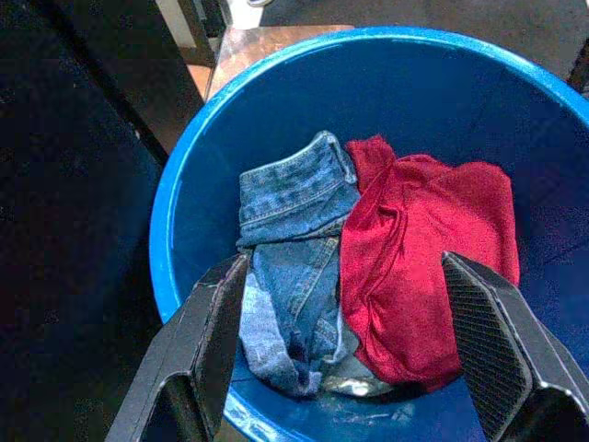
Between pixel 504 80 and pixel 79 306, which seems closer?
pixel 79 306

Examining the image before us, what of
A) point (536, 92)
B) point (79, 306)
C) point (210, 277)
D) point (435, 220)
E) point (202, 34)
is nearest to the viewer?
point (210, 277)

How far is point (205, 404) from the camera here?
76 millimetres

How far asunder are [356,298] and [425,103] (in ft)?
0.62

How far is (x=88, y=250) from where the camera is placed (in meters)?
0.21

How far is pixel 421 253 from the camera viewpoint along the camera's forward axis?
348 mm

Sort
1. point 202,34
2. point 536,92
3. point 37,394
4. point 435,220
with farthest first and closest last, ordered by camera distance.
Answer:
1. point 202,34
2. point 435,220
3. point 536,92
4. point 37,394

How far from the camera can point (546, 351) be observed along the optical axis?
2.79 inches

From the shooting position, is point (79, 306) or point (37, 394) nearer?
point (37, 394)

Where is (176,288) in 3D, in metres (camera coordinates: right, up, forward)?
(-0.071, -0.037, 0.221)

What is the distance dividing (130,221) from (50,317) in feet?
0.24

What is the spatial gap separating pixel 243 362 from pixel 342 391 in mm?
144

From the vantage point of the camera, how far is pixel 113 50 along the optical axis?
0.25 m

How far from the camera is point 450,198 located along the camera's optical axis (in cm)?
35.7

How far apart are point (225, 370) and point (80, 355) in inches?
6.22

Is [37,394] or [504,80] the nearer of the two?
[37,394]

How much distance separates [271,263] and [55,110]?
0.21 m

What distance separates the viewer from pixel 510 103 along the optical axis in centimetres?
29.4

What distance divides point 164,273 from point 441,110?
0.890ft

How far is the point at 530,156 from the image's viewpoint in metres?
0.30

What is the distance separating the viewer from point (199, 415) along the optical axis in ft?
0.25

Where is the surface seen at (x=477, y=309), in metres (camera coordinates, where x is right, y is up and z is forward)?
(0.042, -0.020, 0.091)

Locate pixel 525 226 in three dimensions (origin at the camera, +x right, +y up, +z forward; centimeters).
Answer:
(19.5, -0.2, 32.7)
